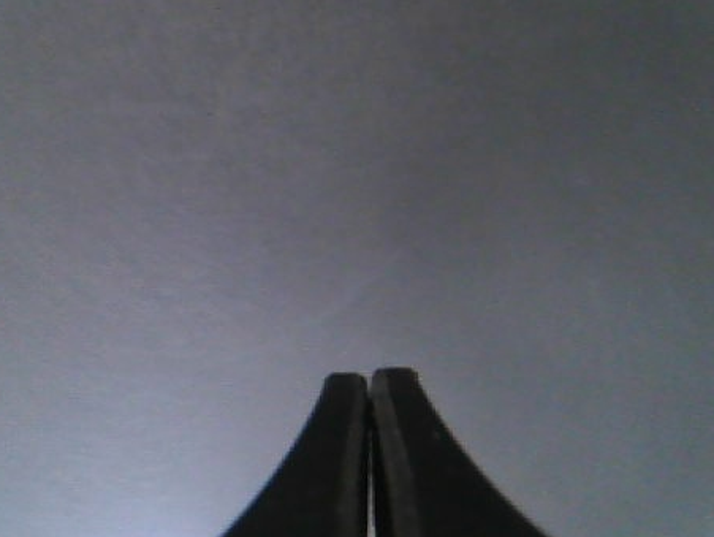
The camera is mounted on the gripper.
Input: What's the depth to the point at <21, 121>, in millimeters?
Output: 150 mm.
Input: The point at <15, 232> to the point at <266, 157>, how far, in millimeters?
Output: 56 mm.
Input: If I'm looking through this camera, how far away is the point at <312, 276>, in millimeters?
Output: 170 mm.
